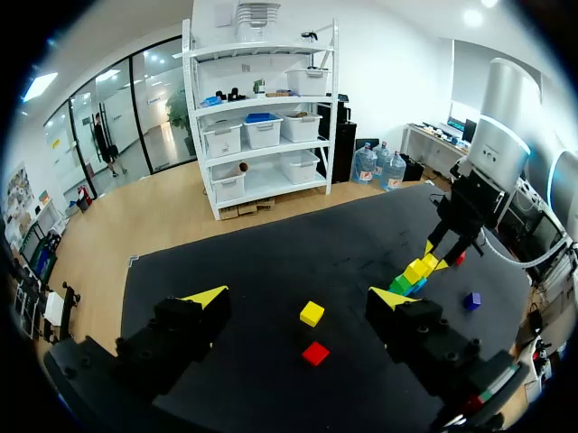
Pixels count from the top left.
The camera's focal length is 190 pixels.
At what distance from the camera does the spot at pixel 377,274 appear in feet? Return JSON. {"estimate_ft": 1.2}
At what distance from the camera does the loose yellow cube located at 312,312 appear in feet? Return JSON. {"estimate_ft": 0.9}
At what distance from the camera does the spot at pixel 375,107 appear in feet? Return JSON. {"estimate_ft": 6.2}
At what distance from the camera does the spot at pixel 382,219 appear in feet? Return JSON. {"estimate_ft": 1.7}
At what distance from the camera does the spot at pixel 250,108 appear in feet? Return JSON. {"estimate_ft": 5.0}
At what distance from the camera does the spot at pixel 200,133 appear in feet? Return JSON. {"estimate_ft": 4.2}
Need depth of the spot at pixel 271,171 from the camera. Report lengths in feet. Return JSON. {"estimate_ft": 6.4}
